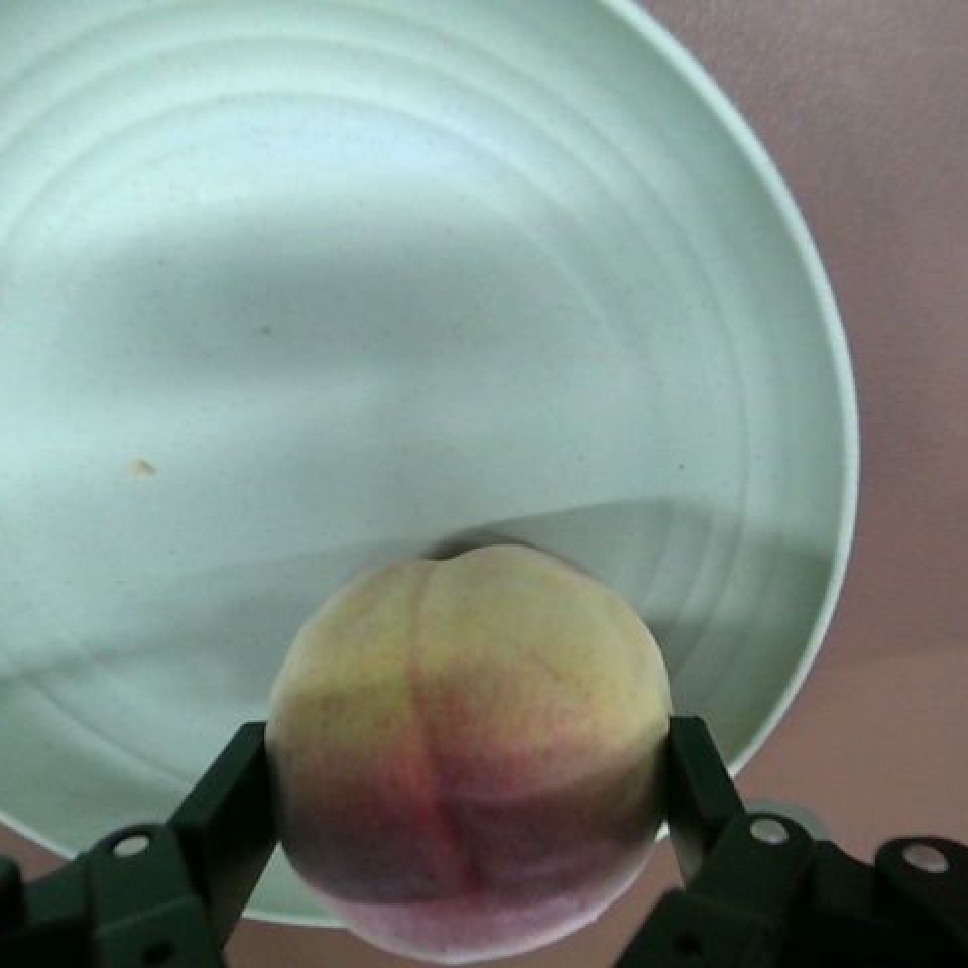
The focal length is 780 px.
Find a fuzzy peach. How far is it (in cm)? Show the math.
Pixel: (468, 720)
Edges: (274, 783), (665, 727)
Span in pixels = sqrt((665 - 274)**2 + (783 - 727)**2) = 395 px
True span ~ 7.0 cm
Distance = focal length * true span / span in pixels = 780 * 7.0 / 395 = 13.8 cm
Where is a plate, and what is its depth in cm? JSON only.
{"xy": [285, 297], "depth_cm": 15.7}
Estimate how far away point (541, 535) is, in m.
0.17
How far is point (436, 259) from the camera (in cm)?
15.3
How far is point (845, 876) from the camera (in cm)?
10.9
